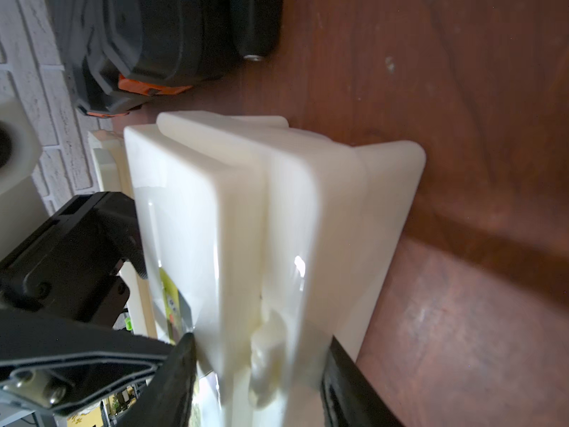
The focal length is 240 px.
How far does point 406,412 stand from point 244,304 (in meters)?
0.12

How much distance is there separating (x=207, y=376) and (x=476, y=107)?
0.436 ft

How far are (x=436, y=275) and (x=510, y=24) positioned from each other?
3.21 inches

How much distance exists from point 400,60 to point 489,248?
0.239ft

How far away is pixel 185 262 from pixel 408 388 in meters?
0.13

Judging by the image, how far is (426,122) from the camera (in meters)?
0.10

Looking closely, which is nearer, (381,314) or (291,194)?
(291,194)

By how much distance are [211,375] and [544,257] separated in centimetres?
12.0

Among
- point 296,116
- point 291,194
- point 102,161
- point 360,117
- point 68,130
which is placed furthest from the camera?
point 68,130

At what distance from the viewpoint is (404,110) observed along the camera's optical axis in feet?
0.33

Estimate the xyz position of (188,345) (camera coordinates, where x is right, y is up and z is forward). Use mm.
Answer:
(-39, -49, 93)

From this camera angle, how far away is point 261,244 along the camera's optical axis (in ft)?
0.25

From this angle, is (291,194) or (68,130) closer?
(291,194)

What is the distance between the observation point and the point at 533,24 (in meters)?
0.07

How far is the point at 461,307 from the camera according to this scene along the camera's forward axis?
0.10 meters

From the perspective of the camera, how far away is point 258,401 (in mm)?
92

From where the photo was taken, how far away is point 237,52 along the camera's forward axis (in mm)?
146

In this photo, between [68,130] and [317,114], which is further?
[68,130]

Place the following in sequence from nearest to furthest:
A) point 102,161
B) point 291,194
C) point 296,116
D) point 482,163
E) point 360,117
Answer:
point 291,194, point 482,163, point 360,117, point 296,116, point 102,161

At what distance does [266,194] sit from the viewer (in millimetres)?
68

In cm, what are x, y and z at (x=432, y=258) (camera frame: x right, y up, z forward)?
(6.1, -1.7, 10.5)

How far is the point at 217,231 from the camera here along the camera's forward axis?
65 millimetres

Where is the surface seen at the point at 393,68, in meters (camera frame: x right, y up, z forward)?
(0.043, 0.054, 0.099)
